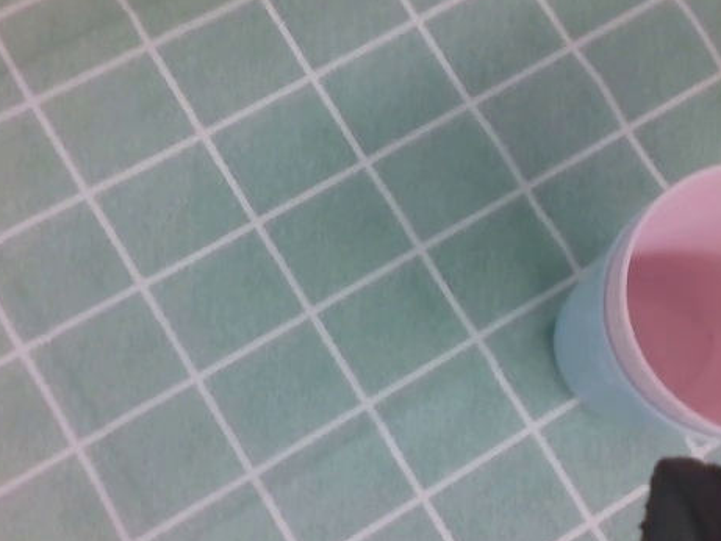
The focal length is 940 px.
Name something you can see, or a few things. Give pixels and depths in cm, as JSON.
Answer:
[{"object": "blue cup", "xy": [588, 363], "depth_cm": 28.3}]

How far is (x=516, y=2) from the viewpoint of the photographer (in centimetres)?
35.0

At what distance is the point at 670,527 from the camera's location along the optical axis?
0.104m

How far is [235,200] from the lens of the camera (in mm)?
331

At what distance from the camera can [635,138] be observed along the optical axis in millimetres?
342

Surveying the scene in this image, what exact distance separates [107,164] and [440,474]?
15.6cm

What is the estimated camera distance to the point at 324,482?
1.028 ft

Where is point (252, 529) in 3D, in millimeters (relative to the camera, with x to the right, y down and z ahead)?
(-35, 85, 309)

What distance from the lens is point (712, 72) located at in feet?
1.143

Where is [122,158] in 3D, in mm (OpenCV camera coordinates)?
(-83, -39, 332)

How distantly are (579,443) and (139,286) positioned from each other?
0.519 feet

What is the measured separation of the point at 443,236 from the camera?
1.089ft

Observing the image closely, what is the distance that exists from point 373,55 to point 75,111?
107mm

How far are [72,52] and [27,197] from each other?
5.5 centimetres

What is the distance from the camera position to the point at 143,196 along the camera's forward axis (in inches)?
12.98
